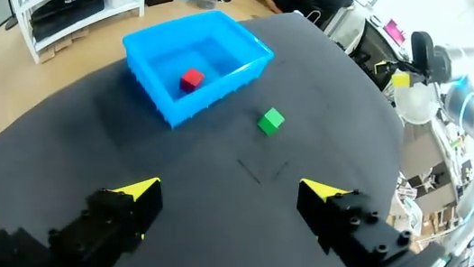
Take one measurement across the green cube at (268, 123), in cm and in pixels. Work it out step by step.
Physical size ≈ 4.2 cm
Edge pixels: (262, 130), (279, 113)
Apparent size = sqrt((279 - 262)^2 + (130 - 113)^2) = 24 px
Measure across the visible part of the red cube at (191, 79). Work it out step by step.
Physical size ≈ 4.1 cm
Edge pixels: (184, 90), (198, 70)
Apparent size = sqrt((198 - 184)^2 + (90 - 70)^2) = 24 px
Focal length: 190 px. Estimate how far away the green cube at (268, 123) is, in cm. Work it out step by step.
Depth = focal length * physical size / apparent size = 190 * 4.2 / 24 = 33.2 cm
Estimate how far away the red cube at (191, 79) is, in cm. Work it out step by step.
Depth = focal length * physical size / apparent size = 190 * 4.1 / 24 = 32.5 cm
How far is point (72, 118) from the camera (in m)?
0.236
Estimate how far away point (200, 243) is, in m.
0.203
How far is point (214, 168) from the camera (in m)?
0.270
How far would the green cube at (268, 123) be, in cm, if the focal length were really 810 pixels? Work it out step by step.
Depth = focal length * physical size / apparent size = 810 * 4.2 / 24 = 141.8 cm
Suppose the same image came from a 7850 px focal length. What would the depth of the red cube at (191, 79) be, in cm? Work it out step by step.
Depth = focal length * physical size / apparent size = 7850 * 4.1 / 24 = 1341.0 cm
